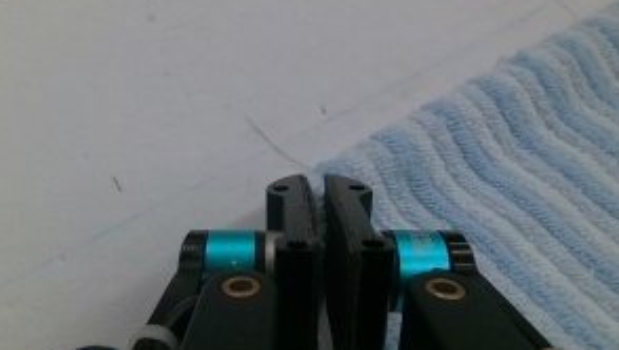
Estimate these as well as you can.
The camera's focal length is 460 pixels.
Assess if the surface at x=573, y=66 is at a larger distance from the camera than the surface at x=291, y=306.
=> Yep.
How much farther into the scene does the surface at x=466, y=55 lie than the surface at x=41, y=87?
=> Around 0.036 meters.
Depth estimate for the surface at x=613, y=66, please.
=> Around 0.176 meters.
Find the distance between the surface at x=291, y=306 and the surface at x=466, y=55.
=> Around 0.130 meters.
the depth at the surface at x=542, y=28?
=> Around 0.190 meters.
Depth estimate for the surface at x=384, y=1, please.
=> Around 0.187 meters.
